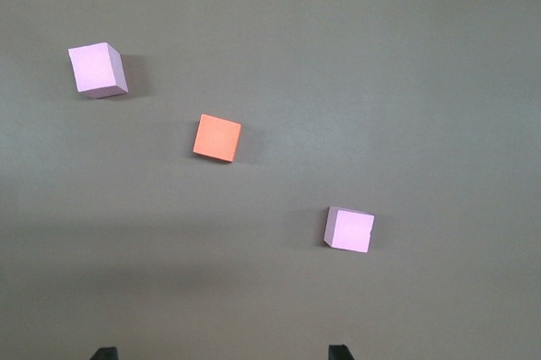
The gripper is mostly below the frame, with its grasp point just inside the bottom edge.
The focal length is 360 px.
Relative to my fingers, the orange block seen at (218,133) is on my left.
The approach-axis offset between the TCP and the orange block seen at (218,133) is 40.5 cm.
